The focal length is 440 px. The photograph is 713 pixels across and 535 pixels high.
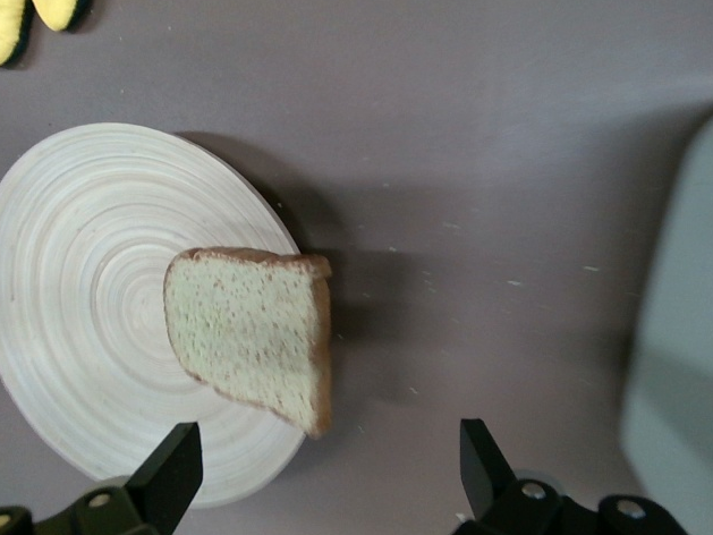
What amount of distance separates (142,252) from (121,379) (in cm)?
11.9

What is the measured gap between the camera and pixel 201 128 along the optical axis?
32.6cm

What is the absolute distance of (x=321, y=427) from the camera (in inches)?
11.43

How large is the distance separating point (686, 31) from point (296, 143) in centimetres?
23.9

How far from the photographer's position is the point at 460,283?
301 millimetres

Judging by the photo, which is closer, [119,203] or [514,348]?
[514,348]

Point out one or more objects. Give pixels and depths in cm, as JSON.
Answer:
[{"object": "toast", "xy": [249, 333], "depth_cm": 30.2}]

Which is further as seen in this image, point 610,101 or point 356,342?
point 356,342

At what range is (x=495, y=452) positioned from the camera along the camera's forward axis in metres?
0.123

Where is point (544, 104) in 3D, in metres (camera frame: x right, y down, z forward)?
(0.115, -0.099, 0.265)

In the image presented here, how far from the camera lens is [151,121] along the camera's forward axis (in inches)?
13.23

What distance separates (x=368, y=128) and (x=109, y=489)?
24.8 centimetres

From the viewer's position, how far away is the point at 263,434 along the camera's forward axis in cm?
33.4

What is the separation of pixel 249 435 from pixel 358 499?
0.351 ft

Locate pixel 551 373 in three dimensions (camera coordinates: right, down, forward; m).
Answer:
(0.134, 0.073, 0.299)

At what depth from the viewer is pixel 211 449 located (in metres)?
0.357

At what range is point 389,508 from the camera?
357 mm

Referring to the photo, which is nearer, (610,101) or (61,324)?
(610,101)
